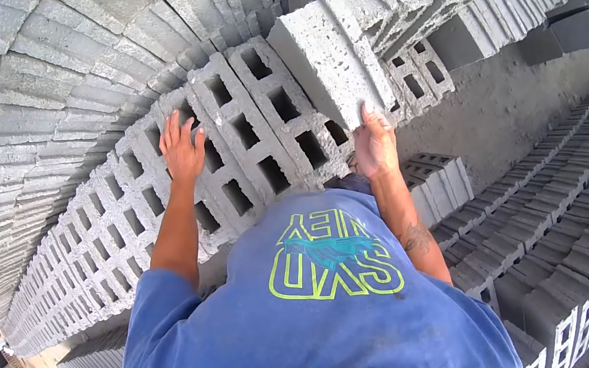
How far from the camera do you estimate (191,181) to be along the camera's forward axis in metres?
0.525

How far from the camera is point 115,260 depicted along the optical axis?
2.059 feet

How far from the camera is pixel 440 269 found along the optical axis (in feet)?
1.180

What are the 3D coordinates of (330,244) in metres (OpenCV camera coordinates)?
(0.039, 0.066, 0.281)

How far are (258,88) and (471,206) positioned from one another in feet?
4.347

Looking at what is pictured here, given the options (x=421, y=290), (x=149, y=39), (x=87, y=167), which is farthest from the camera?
(x=87, y=167)

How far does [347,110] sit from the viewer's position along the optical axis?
1.235 feet

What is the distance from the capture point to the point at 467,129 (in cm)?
127.5

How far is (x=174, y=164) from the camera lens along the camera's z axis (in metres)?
0.537

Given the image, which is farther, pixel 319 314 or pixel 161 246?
pixel 161 246

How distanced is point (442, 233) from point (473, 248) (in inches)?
10.84

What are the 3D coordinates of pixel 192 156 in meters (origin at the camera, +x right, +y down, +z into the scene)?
(-0.218, -0.060, 0.529)

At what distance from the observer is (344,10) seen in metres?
0.308

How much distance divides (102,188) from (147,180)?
17.8 cm

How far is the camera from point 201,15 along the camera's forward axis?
1.481ft

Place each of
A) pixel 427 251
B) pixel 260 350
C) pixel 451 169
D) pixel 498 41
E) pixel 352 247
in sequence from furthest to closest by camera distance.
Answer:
pixel 451 169, pixel 498 41, pixel 427 251, pixel 352 247, pixel 260 350

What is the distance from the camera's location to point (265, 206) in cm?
57.2

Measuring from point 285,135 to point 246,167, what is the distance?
0.358 feet

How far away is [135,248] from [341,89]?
25.63 inches

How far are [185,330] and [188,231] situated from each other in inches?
10.94

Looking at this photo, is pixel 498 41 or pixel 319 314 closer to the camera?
pixel 319 314

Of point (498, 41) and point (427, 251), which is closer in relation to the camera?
point (427, 251)

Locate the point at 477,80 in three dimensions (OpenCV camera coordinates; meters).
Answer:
(1.112, -0.650, 1.221)
